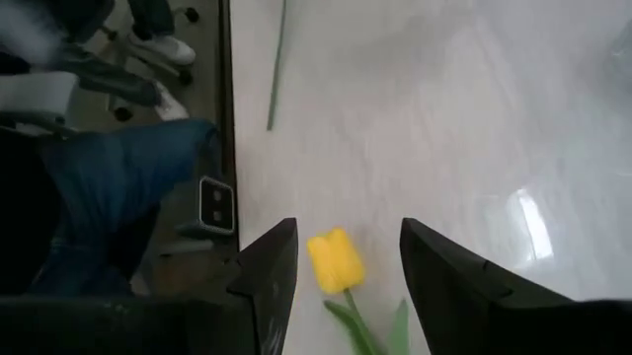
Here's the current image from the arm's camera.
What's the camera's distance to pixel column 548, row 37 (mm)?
255 millimetres
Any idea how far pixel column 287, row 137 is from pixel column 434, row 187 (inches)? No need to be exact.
6 inches
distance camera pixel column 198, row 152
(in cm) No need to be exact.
29 centimetres
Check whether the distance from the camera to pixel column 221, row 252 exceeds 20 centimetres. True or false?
True
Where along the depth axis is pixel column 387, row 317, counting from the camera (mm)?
234 millimetres
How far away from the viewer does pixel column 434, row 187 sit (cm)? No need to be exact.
25 centimetres
